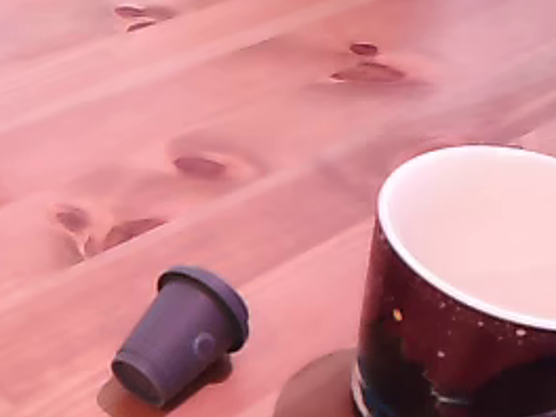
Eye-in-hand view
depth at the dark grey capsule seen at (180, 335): 0.30 m
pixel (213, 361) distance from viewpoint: 0.31 m
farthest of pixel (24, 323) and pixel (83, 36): pixel (83, 36)
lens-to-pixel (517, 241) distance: 0.32 m
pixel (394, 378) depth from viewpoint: 0.28 m
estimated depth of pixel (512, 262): 0.32 m
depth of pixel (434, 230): 0.32 m
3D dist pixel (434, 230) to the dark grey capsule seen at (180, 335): 0.09 m
